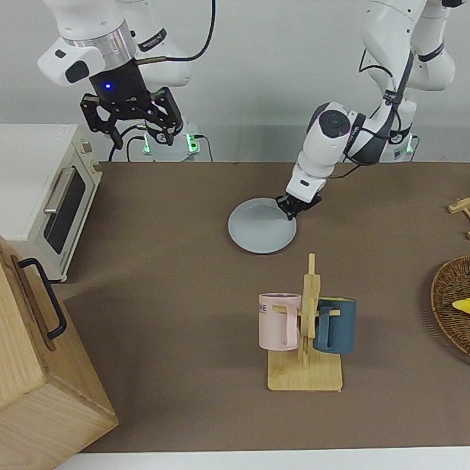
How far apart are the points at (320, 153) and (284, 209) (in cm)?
23.3
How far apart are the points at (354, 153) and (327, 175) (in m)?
0.081
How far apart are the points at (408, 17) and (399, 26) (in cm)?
2.5
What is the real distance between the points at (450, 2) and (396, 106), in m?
0.252
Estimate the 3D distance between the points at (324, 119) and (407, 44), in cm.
24.0
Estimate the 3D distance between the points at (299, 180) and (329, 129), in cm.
14.5
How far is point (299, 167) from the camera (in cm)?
92.4
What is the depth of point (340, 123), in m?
0.832
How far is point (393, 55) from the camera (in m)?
0.842
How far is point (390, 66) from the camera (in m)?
0.855
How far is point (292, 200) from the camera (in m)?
1.032
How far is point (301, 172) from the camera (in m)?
0.922
